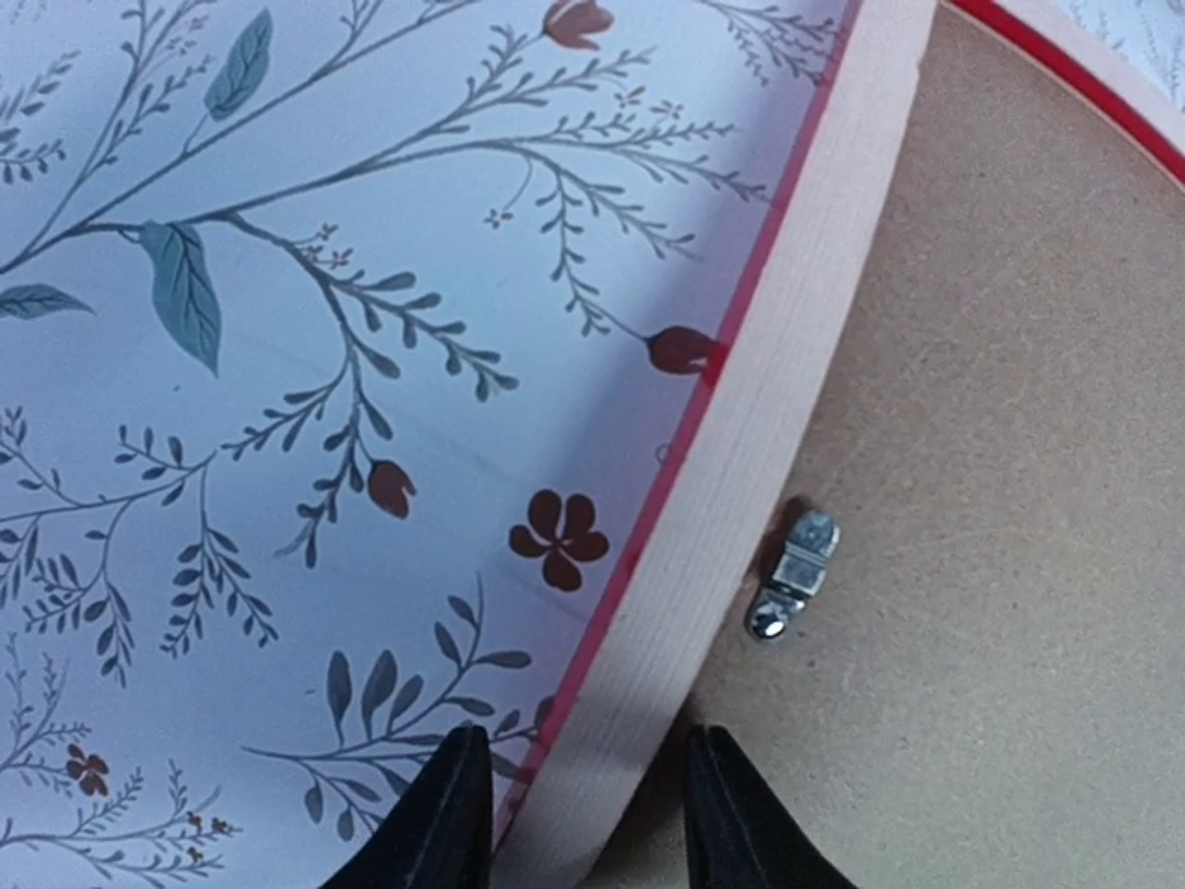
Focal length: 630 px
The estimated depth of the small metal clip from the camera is 4.1 inches.
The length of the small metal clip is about 1.0 inches.
